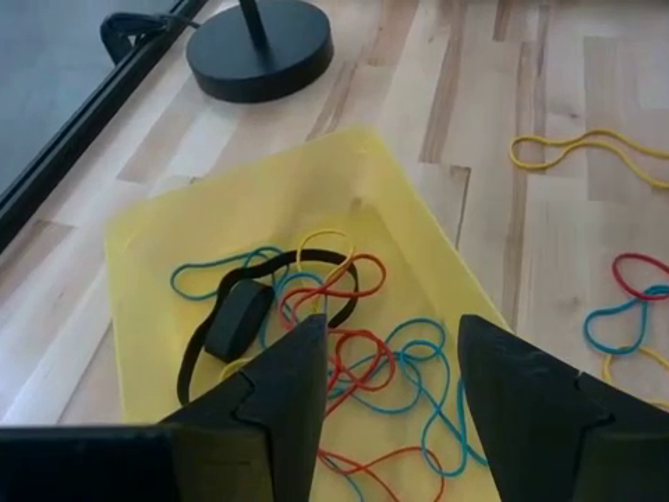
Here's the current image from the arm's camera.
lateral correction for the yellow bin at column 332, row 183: left
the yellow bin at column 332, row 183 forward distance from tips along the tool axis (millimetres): 238
